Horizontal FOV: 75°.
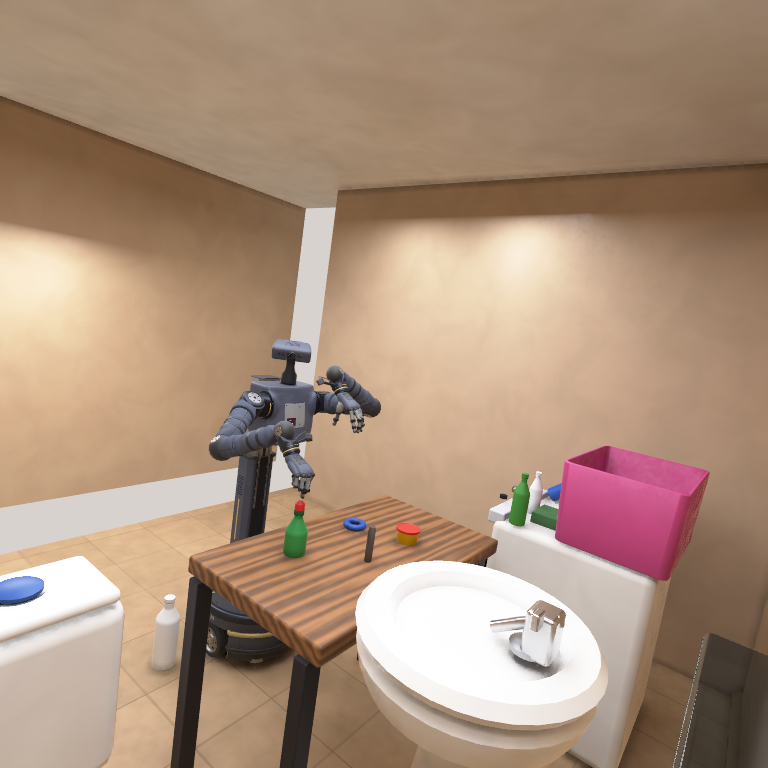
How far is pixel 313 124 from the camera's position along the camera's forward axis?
9.187 feet

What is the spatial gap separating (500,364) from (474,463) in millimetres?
705

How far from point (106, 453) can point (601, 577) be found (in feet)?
12.052

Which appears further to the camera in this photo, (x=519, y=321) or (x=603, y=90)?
(x=519, y=321)

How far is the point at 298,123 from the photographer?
9.244ft

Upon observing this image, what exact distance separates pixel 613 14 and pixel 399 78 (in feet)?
2.925

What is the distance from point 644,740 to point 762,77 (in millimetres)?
2689

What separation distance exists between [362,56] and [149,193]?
2.543 meters

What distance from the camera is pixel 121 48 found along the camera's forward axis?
7.311ft

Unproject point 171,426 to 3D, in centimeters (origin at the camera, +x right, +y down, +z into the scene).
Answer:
(-186.3, 37.3, 437.2)

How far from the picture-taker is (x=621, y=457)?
2480 mm

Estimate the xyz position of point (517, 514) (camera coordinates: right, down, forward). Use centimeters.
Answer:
(58.1, 56.8, 216.9)

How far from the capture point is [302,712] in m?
1.281

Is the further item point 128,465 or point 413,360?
point 128,465

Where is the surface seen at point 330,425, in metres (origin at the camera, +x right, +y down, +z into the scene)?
(-0.457, 0.355, 4.260)

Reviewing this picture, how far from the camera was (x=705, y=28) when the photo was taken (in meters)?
1.550

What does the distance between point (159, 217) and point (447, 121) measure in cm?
255.2

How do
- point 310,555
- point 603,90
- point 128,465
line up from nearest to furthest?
point 310,555, point 603,90, point 128,465

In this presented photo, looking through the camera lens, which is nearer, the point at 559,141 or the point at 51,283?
the point at 559,141

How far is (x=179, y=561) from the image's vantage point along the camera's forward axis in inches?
122.32

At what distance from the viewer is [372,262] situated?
396.5 cm

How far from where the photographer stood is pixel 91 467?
12.797 ft

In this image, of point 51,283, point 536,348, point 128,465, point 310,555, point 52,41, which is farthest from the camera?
point 128,465
